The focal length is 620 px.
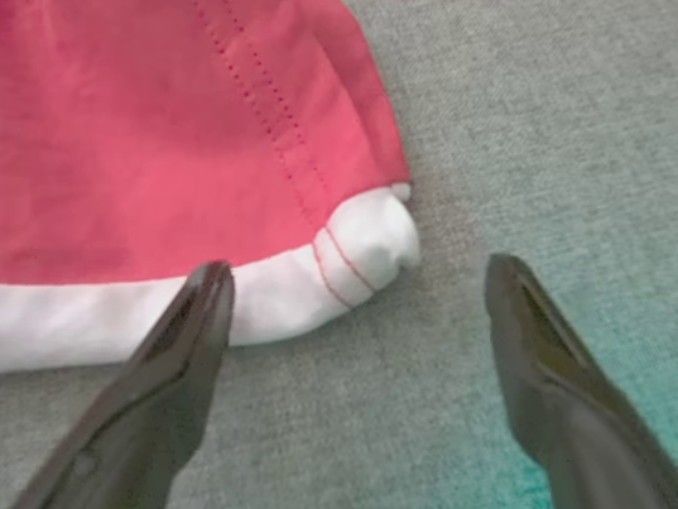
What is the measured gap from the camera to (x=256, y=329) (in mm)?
107

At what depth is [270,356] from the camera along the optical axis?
4.34 inches

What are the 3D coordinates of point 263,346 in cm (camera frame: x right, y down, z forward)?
(-1.3, 1.6, 11.1)

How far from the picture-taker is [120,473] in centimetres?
6.8

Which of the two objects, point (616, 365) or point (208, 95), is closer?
point (616, 365)

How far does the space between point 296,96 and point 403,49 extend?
1.31 inches

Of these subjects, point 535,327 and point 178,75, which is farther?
point 178,75

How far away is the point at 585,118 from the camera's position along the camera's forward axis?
0.123 metres

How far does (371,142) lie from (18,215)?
68 millimetres

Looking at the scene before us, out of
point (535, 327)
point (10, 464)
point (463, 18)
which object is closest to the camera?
point (535, 327)

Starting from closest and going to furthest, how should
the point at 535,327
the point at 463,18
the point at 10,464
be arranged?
the point at 535,327
the point at 10,464
the point at 463,18

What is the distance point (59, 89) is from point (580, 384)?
0.379 feet

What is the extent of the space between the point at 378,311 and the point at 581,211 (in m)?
0.042

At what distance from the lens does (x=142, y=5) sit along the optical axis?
0.120 m

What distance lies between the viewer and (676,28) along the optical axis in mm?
132

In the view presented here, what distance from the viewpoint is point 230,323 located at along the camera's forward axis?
3.94 inches

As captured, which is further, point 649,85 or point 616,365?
point 649,85

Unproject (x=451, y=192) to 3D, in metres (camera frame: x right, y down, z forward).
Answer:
(0.022, -0.012, 0.120)

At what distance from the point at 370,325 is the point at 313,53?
5.4 centimetres

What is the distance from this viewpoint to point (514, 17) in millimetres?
140

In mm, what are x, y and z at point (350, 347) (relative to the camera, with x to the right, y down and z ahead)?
(2, 16, 109)

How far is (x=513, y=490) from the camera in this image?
95mm

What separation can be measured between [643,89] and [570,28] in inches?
0.89
